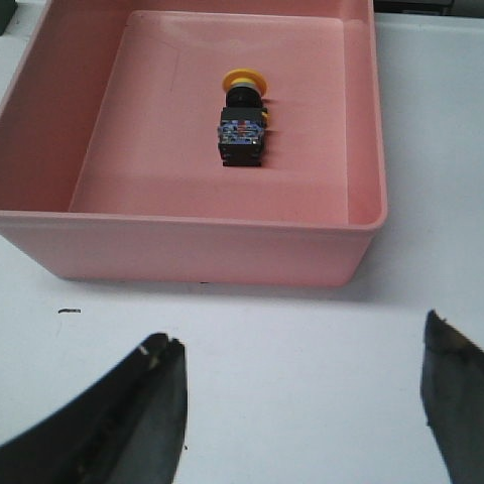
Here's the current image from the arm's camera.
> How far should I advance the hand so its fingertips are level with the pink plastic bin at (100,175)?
roughly 29.5 cm
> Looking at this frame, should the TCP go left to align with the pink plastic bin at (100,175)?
yes
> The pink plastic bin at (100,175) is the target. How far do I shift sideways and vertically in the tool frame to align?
16.0 cm left, 3.0 cm down
